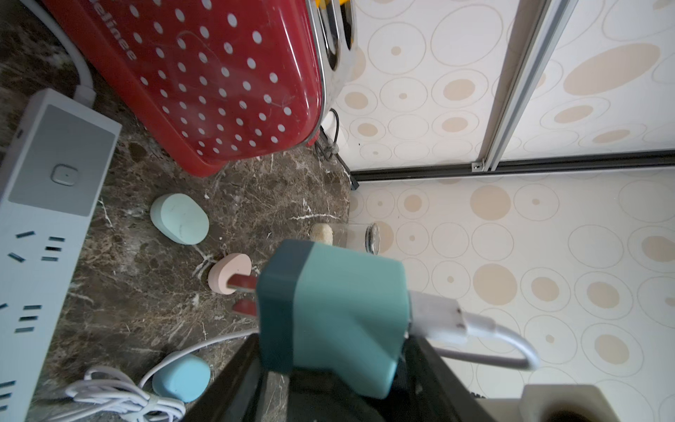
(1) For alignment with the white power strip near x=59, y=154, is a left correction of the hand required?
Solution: yes
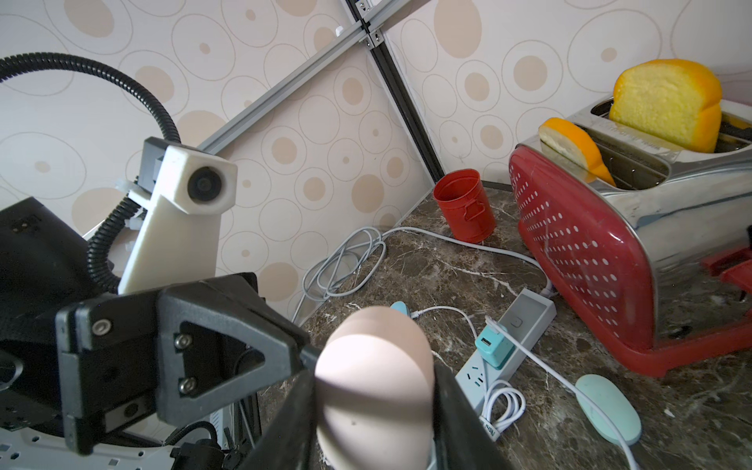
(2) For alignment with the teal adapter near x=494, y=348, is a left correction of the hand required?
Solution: no
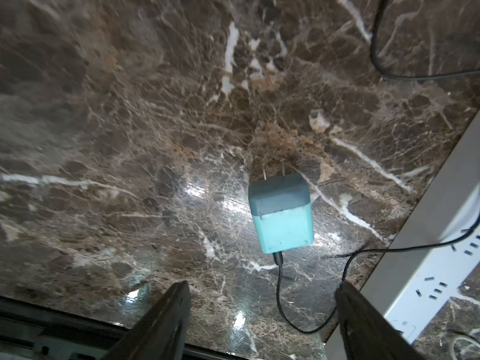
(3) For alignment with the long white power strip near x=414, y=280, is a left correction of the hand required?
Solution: no
